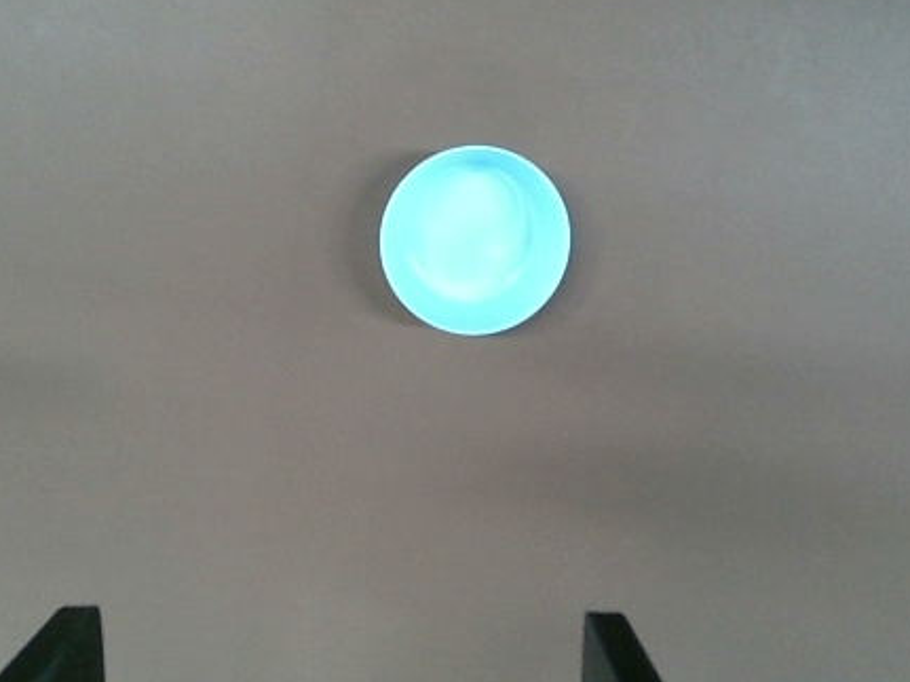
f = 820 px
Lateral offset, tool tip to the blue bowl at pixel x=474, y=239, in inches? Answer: right 2.4 inches
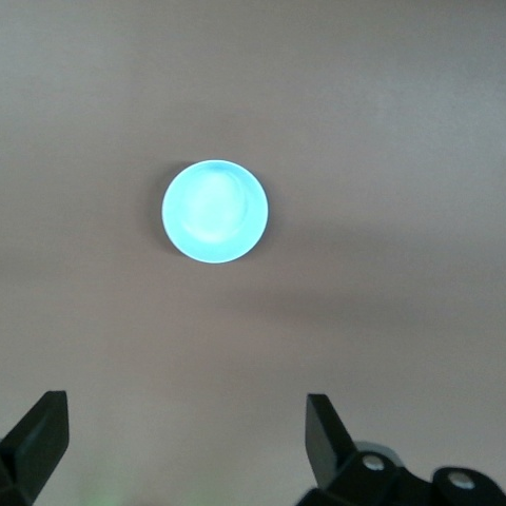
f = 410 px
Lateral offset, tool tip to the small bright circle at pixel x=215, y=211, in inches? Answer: right 0.5 inches
